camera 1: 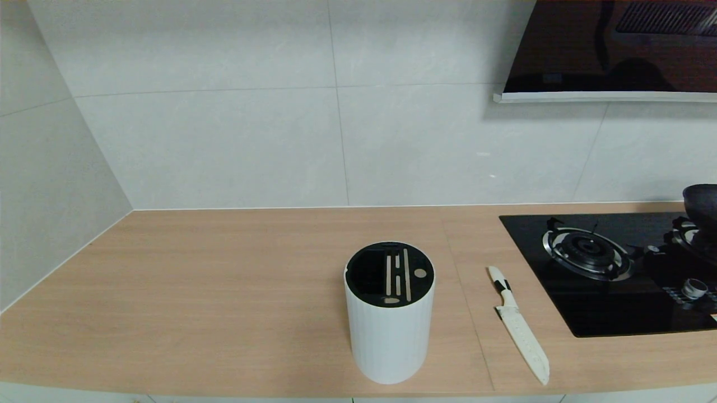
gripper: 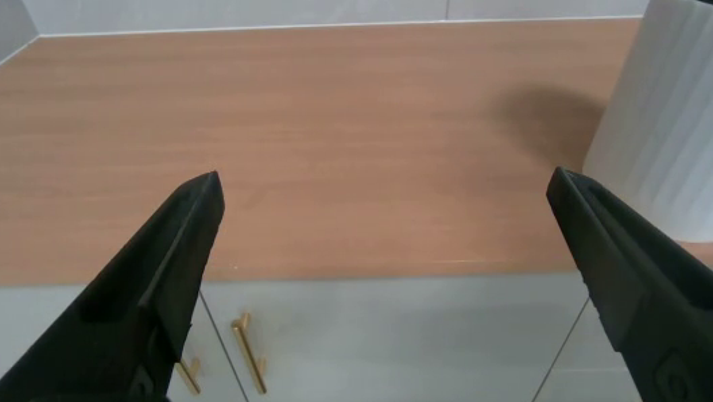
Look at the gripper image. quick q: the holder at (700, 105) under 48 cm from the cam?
yes
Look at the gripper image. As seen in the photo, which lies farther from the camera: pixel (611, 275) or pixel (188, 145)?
pixel (188, 145)
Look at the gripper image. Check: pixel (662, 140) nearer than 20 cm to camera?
no
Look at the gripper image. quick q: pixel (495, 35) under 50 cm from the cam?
no
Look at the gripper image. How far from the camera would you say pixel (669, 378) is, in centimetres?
8.0
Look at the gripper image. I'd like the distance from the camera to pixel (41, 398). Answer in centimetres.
6.3
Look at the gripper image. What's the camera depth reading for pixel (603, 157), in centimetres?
41.6
